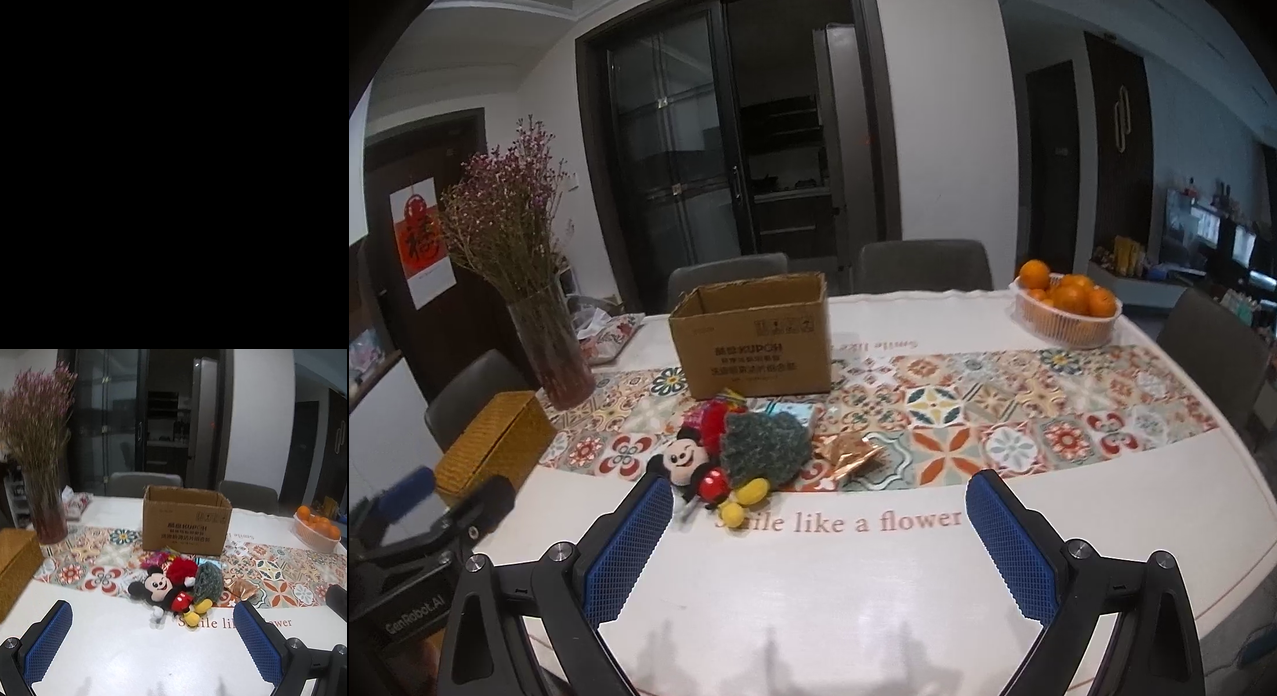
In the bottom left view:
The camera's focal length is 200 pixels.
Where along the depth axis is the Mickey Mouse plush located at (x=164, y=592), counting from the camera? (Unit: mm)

around 383 mm

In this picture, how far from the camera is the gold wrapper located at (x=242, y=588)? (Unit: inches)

around 16.0 in

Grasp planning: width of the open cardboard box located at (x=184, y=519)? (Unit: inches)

around 9.0 in

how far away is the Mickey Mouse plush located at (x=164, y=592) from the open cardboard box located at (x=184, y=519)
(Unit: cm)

around 20.2 cm

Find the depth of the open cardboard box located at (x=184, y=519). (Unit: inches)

around 19.3 in

